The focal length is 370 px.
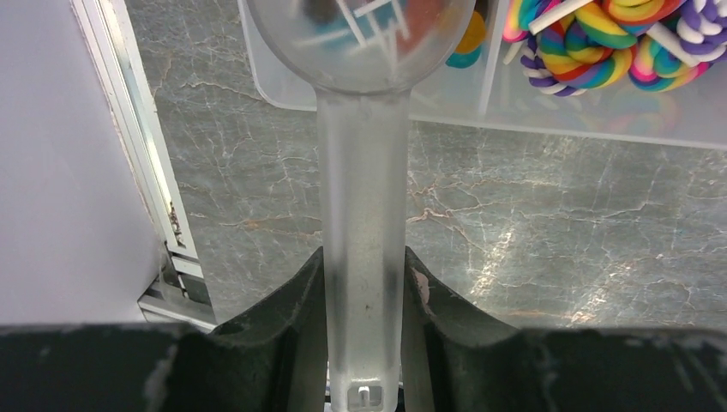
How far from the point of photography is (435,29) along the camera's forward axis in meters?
0.09

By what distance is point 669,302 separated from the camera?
8.42 inches

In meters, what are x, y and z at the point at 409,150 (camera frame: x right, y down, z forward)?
(0.020, -0.029, 0.189)

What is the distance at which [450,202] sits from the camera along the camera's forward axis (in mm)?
204

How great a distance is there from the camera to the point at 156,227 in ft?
1.16

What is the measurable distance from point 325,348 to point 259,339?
0.151 ft

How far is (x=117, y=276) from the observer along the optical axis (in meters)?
0.35

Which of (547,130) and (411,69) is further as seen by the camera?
(547,130)

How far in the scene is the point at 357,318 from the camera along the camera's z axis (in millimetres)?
116

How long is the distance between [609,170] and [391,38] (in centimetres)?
13.6

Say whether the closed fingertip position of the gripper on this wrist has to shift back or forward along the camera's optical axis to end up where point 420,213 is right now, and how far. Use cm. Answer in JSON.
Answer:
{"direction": "forward", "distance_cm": 6.5}

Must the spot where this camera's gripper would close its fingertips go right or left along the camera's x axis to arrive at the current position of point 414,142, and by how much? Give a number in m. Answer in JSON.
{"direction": "right", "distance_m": 0.025}

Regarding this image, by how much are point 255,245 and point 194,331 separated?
24.6 cm

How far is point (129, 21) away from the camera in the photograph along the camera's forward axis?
0.589ft

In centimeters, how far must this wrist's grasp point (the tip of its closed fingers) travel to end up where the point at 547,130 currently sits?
9.8

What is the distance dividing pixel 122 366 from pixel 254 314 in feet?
0.17

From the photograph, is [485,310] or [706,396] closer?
[706,396]

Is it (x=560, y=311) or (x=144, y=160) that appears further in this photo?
(x=144, y=160)

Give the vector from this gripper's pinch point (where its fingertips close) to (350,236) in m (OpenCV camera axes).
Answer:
(-0.004, -0.010, -0.036)

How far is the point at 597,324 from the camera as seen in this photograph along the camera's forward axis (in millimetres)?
241

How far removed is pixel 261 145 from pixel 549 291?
7.70 inches

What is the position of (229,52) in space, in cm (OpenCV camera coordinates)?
(-6.7, -7.4, 17.7)

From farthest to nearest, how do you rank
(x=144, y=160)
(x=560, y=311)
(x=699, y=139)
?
1. (x=144, y=160)
2. (x=560, y=311)
3. (x=699, y=139)

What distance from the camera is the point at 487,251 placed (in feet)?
0.73

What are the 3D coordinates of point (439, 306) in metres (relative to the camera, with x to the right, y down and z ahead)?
(0.016, 0.023, 0.087)

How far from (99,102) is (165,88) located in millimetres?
115

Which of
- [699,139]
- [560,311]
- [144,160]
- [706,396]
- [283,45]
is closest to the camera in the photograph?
[706,396]
